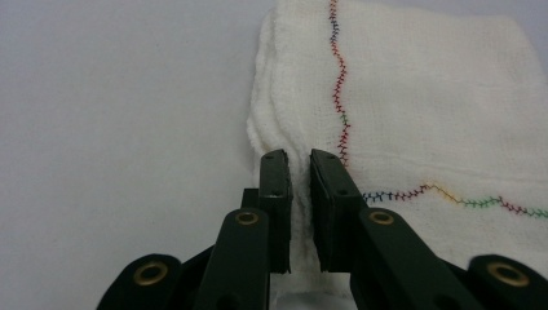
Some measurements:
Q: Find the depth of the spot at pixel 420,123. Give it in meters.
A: The depth is 0.102 m.
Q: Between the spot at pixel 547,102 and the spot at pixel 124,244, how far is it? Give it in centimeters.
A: Close to 18.5 cm.
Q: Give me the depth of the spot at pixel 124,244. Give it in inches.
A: Close to 4.2 in.
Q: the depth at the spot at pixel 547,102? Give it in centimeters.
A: Roughly 12.1 cm.
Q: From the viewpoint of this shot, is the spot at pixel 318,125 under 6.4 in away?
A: Yes.
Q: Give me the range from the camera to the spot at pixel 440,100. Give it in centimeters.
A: Depth: 11.1 cm.
